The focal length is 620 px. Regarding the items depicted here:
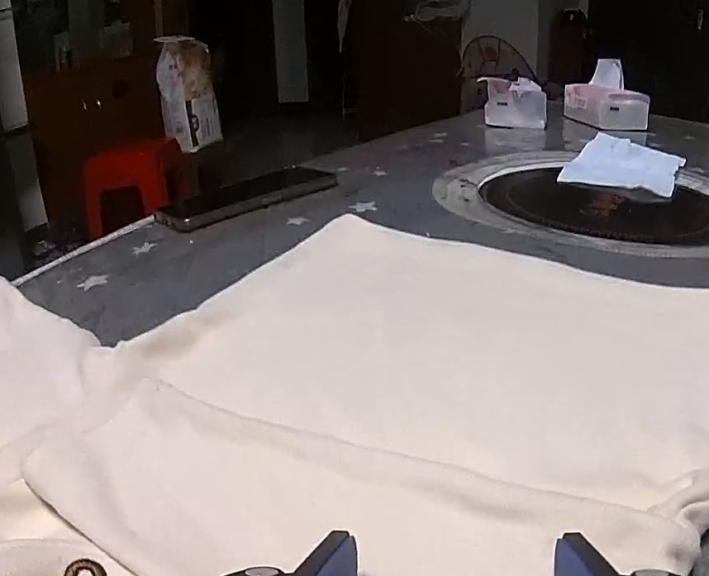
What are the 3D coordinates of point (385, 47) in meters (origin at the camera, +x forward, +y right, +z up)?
(3.842, 0.154, 1.592)

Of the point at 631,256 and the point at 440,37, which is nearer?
the point at 631,256

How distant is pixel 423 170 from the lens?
0.62 metres

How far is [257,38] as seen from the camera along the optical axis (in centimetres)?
486.3

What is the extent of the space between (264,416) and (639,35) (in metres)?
4.96

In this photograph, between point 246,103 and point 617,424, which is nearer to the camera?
point 617,424

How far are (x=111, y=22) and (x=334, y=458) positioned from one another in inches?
102.17

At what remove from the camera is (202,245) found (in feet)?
1.53

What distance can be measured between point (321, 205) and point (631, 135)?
509mm

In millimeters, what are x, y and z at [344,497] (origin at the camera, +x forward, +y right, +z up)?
(199, -5, -70)

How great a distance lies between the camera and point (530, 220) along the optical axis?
1.536 ft

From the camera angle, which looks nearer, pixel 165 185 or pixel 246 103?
pixel 165 185

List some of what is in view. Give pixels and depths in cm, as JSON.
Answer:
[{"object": "phone", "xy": [249, 199], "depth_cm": 53.4}, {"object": "round inset hotplate", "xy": [608, 216], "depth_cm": 48.0}, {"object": "cream sweatshirt", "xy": [422, 395], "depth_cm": 25.1}, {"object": "white cloth", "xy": [625, 164], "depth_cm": 60.5}]

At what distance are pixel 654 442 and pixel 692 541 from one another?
0.06 m

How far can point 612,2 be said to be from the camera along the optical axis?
13.761ft

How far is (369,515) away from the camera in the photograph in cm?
19.0

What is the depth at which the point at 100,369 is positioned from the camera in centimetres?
27.6

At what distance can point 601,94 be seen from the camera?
32.11 inches
